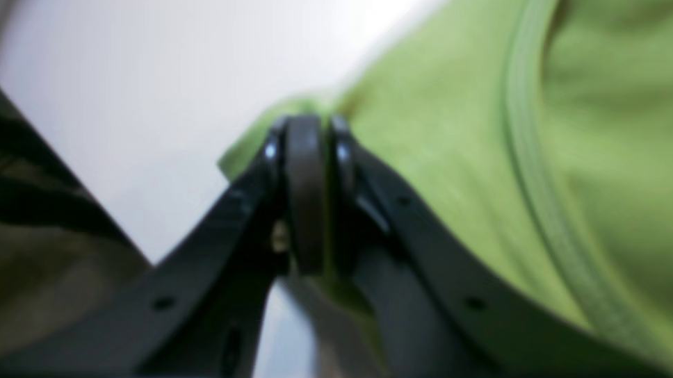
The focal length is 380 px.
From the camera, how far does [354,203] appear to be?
0.092 metres

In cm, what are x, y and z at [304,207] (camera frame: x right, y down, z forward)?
(-0.8, 0.4, 9.3)

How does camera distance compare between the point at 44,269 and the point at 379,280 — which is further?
the point at 44,269

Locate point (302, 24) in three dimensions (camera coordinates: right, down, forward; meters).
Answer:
(-0.015, -0.073, 0.166)

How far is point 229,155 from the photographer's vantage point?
0.161m

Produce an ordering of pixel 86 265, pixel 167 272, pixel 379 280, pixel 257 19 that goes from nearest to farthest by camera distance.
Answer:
pixel 167 272 → pixel 379 280 → pixel 257 19 → pixel 86 265

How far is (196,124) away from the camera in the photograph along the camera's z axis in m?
0.169

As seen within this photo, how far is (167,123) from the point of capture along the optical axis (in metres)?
0.173

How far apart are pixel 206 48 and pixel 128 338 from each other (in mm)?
157

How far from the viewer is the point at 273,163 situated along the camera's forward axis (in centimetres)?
9.6

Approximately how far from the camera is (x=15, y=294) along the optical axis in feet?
4.082

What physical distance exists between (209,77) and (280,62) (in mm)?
35

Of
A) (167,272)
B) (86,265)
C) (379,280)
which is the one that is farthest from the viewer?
(86,265)

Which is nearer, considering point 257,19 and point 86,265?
point 257,19

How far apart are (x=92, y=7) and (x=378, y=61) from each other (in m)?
0.168

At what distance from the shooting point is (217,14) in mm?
179

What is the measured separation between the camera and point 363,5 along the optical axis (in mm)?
161

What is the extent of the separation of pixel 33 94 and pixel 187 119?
4.14 inches

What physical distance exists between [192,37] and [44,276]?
142.5 centimetres

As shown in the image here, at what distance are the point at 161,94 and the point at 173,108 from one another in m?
0.011

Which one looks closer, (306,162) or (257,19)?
(306,162)

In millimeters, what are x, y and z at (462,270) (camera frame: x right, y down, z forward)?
(21, 14, 65)

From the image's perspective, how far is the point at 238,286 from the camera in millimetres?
75
